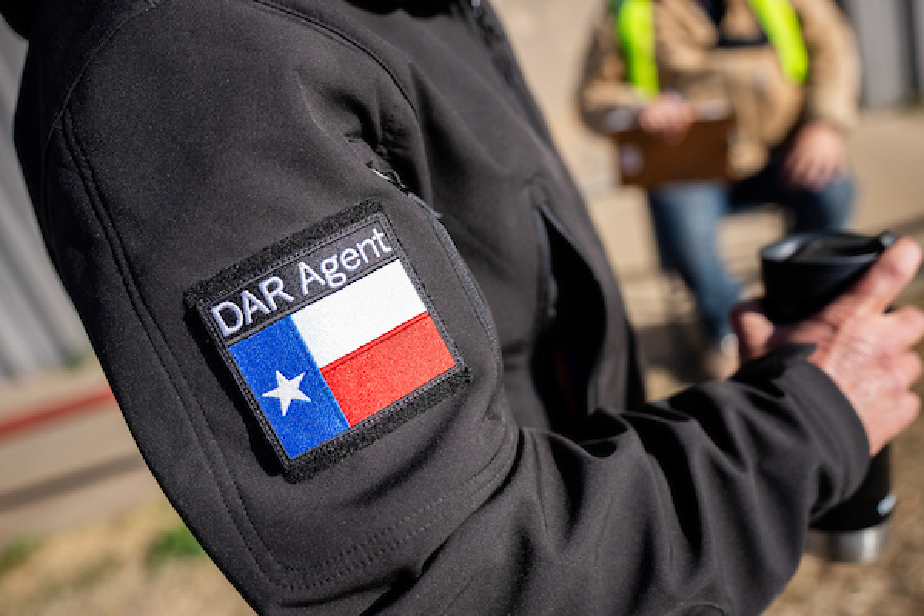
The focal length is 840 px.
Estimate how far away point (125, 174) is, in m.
0.33
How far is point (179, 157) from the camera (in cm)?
33.2
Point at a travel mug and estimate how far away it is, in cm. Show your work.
Position in the image: (801, 299)
Edges: (810, 234), (863, 561)
Apparent span = √((863 - 810)² + (561 - 234)²) = 331 px
Physical span ≈ 19.9 cm
Distance from the camera = focal length · physical span / apparent span = 840 · 19.9 / 331 = 50.5 cm
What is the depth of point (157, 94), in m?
0.34
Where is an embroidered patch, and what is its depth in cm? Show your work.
Position in the image: (330, 339)
Edges: (262, 253), (395, 425)
Apparent span = √((395 - 262)² + (425 - 253)²) = 217 px
Physical span ≈ 8.8 cm
Distance from the camera = focal length · physical span / apparent span = 840 · 8.8 / 217 = 34.1 cm
